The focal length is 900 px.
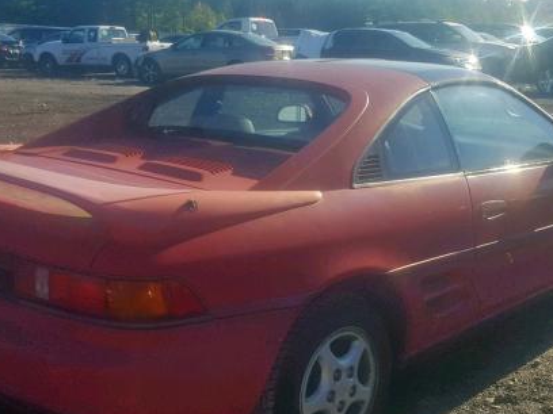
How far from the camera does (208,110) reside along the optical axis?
420cm

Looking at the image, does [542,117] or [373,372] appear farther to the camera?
[542,117]

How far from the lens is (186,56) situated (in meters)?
25.6

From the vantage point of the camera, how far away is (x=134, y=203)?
8.94ft

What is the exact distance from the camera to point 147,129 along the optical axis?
14.2ft

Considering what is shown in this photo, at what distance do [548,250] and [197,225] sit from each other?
2.16 metres

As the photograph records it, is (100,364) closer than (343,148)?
Yes

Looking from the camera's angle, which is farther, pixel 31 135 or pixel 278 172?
pixel 31 135

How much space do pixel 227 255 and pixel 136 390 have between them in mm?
488

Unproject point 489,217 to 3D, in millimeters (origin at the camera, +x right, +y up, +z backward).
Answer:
(911, -43, -3815)

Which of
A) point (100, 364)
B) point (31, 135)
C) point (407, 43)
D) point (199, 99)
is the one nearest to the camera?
point (100, 364)

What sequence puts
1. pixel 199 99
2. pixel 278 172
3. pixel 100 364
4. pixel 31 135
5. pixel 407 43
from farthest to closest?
pixel 407 43, pixel 31 135, pixel 199 99, pixel 278 172, pixel 100 364

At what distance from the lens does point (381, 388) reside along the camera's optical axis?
342 cm

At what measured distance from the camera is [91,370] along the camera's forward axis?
262 cm

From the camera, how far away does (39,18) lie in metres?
66.5

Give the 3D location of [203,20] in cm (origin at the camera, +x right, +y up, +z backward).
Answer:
(-494, 1270, -6128)

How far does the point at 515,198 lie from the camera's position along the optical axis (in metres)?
3.99

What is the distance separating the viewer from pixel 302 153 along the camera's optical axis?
3.30 metres

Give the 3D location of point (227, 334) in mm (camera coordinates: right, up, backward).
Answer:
(-152, -395, -2764)

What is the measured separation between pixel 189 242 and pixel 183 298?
0.17m

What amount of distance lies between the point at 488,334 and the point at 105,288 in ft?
8.43

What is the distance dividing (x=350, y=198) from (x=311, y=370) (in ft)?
2.06

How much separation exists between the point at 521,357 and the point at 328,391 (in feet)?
4.99
